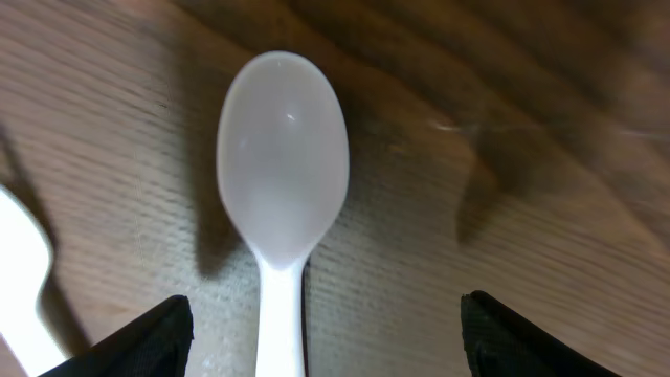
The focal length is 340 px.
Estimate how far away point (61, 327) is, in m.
0.118
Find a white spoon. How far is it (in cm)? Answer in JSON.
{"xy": [283, 147], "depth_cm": 8.4}
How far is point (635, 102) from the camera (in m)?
0.090
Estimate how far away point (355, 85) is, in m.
0.085
